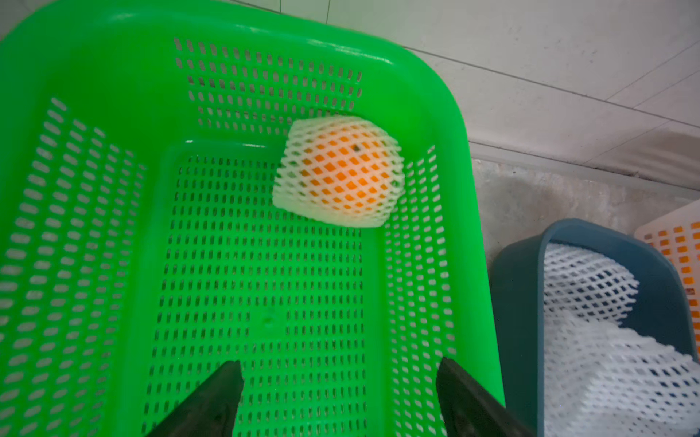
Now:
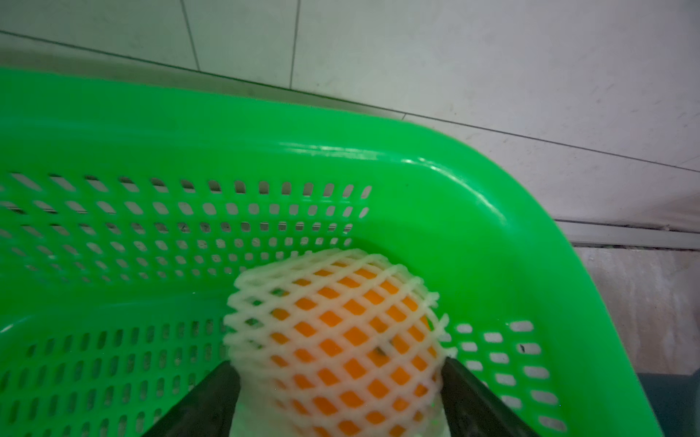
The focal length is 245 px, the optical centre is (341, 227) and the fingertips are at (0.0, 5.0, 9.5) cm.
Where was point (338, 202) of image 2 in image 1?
[345, 82]
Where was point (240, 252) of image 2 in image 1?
[294, 116]
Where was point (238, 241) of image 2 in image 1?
[294, 107]
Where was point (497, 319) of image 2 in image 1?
[422, 150]
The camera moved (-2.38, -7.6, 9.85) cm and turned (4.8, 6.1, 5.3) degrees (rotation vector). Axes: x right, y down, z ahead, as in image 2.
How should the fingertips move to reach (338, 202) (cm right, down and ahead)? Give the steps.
Same point in image 1: (345, 82)
Lens distortion: small, but non-square pixels can throw off triangulation
Depth by eye ≈ 9.3 cm
Right of the camera = (x − centre x) × depth / focal length = (338 − 341) × 9.3 / 245 = -0.1 cm
Down from the camera = (y − centre y) × depth / focal length = (202 − 227) × 9.3 / 245 = -0.9 cm
Offset = (right, down, depth) − fingertips = (-0.1, -0.9, 9.3) − (0.0, 5.0, 9.5) = (-0.1, -5.9, -0.2) cm
If I closed now, would that point be between the fingertips? no
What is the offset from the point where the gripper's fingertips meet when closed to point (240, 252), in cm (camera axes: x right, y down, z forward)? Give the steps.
Same point in image 1: (294, 116)
Lens distortion: small, but non-square pixels can throw off triangulation
Depth by eye ≈ 11.0 cm
Right of the camera = (x − centre x) × depth / focal length = (240 − 341) × 11.0 / 245 = -4.5 cm
Down from the camera = (y − centre y) × depth / focal length = (252 − 227) × 11.0 / 245 = 1.1 cm
Offset = (right, down, depth) − fingertips = (-4.5, 1.1, 11.0) − (0.0, 5.0, 9.5) = (-4.5, -3.9, 1.5) cm
If I closed now, would that point be between the fingertips? no
